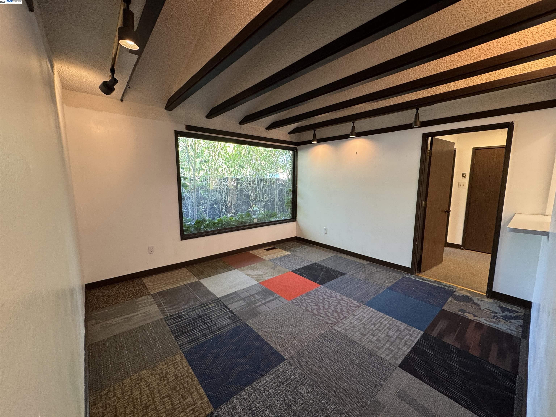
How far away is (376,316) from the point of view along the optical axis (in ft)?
7.80

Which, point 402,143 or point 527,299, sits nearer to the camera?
point 527,299

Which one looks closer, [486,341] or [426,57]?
[426,57]

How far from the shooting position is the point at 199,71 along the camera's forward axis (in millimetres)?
2062

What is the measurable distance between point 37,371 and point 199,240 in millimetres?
3289

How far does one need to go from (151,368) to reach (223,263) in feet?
6.97

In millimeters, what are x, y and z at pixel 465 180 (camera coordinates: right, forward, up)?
(3942, 4602, 584)

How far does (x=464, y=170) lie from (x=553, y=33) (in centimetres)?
363

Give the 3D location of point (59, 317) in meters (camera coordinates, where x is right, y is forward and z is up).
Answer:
(-0.91, 0.91, -0.45)

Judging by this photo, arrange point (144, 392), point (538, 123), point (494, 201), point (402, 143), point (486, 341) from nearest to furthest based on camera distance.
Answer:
point (144, 392) → point (486, 341) → point (538, 123) → point (402, 143) → point (494, 201)

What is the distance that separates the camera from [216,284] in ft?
9.99

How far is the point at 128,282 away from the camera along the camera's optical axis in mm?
3078

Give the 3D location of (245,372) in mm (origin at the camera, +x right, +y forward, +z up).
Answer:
(-249, 1688, -1266)

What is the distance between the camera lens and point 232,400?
1.48 m

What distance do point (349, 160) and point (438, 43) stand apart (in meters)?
2.47

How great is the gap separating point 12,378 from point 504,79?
3.53 m

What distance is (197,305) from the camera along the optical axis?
2.55 m

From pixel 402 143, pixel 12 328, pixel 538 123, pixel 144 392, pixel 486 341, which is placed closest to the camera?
pixel 12 328

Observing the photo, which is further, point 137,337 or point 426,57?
point 137,337

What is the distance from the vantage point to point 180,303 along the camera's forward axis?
8.49 ft

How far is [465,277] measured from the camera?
11.1 feet

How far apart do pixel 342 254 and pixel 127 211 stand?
3.69m

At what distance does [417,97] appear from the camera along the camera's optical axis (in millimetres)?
2611
